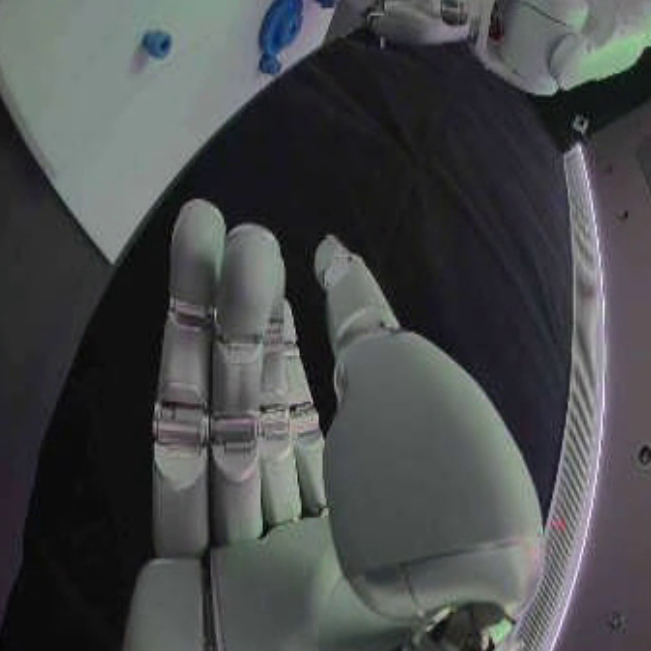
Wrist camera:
In this image, which is closer: the spot at pixel column 553, row 344 or the spot at pixel column 406, row 298? Answer: The spot at pixel column 406, row 298
Next, the distance between the spot at pixel column 549, row 286 and the spot at pixel column 553, row 344. Answer: 9.9 inches
Tell me how far into the scene the spot at pixel column 354, row 155 sits, measured from the camera. Answer: 28.3 inches
Camera-to-spot at pixel column 480, row 300 range? Answer: 32.2 inches
Depth to the spot at pixel column 576, row 339, please. Answer: 43.1 inches
Estimate the distance from the camera to the spot at pixel column 549, row 286. Answer: 41.7 inches
